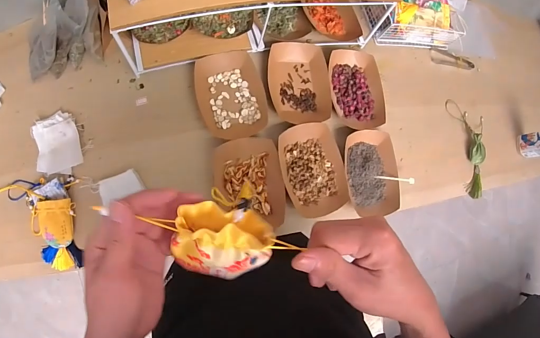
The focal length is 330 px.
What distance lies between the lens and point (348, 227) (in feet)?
0.748

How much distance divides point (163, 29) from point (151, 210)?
18.31 inches

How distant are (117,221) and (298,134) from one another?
0.476 m

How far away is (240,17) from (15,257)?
678mm

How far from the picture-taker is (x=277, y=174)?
60.2cm

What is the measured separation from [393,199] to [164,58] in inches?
20.99

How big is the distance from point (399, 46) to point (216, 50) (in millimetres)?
456

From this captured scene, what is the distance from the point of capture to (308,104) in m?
0.654

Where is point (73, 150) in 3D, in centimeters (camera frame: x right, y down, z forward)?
(-36.1, -4.3, 52.7)

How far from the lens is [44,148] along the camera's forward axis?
0.524 m

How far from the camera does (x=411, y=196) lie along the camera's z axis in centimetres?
69.2

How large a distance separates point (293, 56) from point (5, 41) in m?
0.664

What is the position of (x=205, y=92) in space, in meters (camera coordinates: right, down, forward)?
(-0.119, -0.148, 0.602)

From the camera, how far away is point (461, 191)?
73.3 centimetres

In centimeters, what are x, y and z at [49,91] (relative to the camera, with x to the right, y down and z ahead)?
(-44.5, -18.1, 55.1)

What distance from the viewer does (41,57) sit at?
0.488 metres

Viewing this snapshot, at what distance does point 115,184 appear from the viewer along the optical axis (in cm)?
54.8

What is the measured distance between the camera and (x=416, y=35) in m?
0.706
